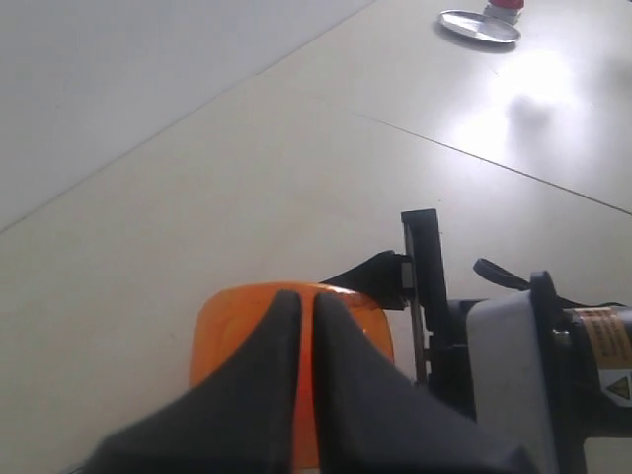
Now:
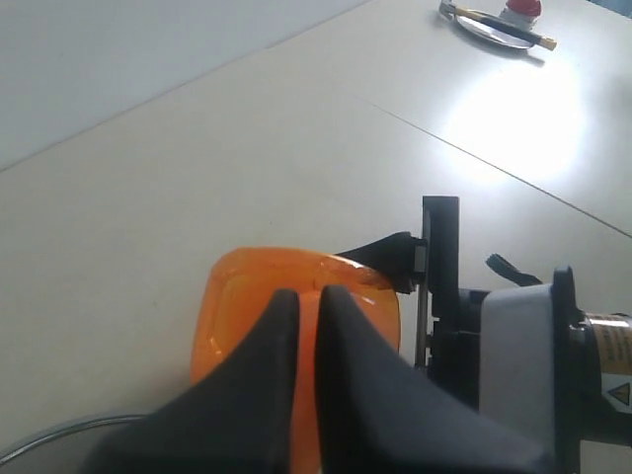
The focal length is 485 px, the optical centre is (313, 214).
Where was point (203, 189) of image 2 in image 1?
[206, 224]
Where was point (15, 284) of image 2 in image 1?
[31, 341]
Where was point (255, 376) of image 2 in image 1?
on the gripper
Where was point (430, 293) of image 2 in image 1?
[421, 308]
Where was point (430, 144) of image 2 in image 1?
[430, 150]
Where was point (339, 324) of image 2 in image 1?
on the gripper
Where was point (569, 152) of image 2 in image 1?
[568, 140]
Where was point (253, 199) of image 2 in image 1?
[255, 228]
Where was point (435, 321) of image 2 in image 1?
[430, 335]
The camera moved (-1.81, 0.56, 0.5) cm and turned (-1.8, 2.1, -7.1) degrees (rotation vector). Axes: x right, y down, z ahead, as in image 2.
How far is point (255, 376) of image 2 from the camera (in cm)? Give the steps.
In image 1: it moves with the camera, so can't triangulate
Depth by eye ≈ 7.6 cm
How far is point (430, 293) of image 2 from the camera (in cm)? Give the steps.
In image 1: (421, 308)
Lens distortion: small
Without the rotation = (421, 308) rotated by (1.8, -2.1, 7.1) degrees = (391, 303)
Shift in x = 391 - 430 = -39 px
Pixels from centre = 391 - 313 = 78 px
Depth = (focal length * move right - pixels from centre * move ahead) / shift = (485 * (-1.81) - 78 * 0.5) / (-39) = (-877.85 - 39) / (-39) = -916.85 / (-39) = 23.5 cm
